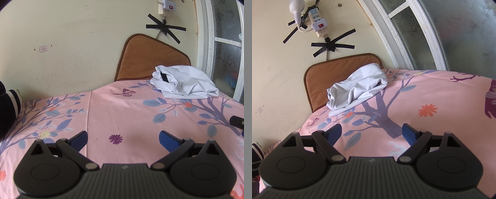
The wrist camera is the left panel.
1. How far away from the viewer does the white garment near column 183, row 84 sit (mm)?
327 millimetres
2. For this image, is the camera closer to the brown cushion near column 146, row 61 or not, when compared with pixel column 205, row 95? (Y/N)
N
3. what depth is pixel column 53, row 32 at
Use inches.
11.7 inches
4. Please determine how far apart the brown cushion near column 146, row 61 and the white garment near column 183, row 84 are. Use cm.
19.0 centimetres
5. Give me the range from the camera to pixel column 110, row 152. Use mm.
186 millimetres
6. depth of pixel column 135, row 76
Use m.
0.459 metres
